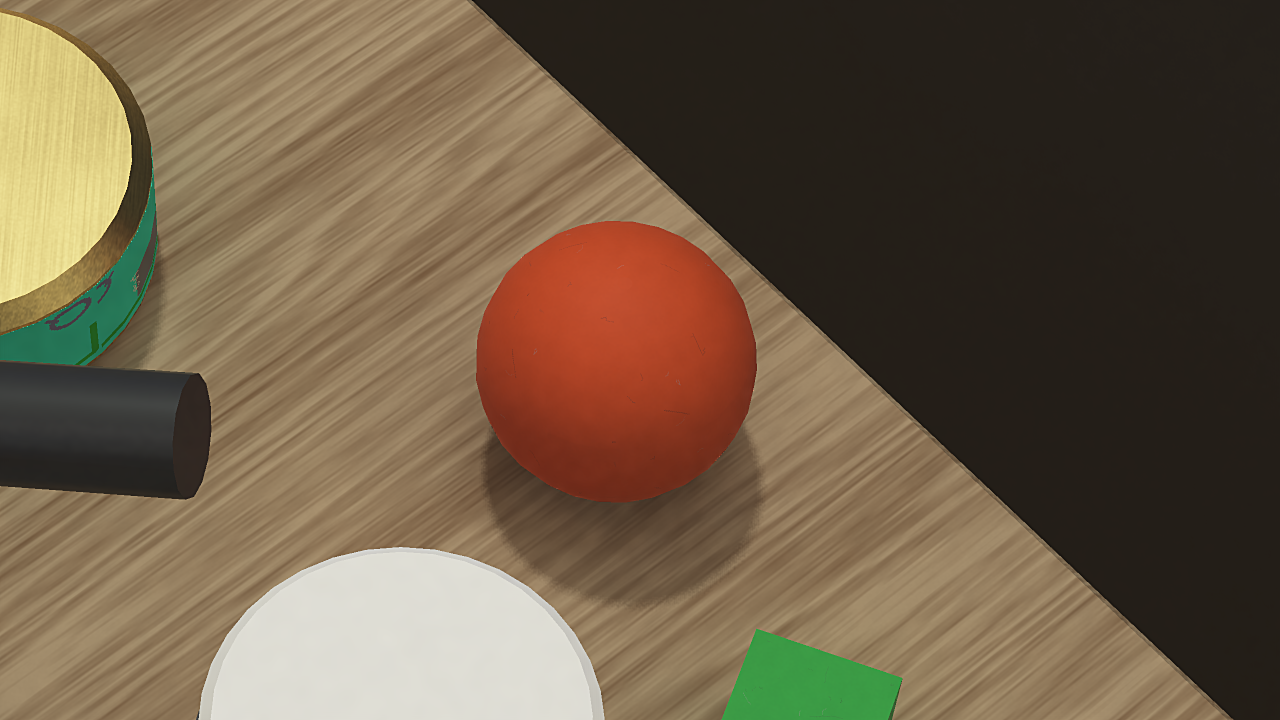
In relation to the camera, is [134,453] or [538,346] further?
[538,346]

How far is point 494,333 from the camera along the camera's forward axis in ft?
2.532

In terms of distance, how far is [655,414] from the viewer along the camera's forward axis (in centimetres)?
76.0

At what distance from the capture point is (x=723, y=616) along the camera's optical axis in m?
0.788

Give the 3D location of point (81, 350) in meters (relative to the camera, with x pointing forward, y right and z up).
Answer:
(0.799, -0.115, 0.002)

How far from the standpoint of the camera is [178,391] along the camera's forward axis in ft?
2.169

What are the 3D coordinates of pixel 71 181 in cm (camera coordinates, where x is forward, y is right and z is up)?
(79.3, -11.6, 3.6)

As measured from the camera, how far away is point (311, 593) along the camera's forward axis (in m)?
0.610

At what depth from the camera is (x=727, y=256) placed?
836 millimetres

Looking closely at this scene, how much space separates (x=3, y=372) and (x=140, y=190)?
13.2cm

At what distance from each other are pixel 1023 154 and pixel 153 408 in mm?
366

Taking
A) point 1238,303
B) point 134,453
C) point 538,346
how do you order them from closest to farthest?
point 134,453 < point 538,346 < point 1238,303

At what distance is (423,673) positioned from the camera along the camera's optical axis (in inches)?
23.78

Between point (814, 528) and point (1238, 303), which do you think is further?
point (1238, 303)

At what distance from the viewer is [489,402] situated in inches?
30.54

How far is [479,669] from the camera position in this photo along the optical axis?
605mm

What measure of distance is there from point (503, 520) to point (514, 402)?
1.52 inches

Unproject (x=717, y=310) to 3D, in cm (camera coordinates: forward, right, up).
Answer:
(76.8, 1.5, 1.0)

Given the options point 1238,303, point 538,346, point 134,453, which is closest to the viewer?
point 134,453

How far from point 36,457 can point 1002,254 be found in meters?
0.400

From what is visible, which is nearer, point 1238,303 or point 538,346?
point 538,346

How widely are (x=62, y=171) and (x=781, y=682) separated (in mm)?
182
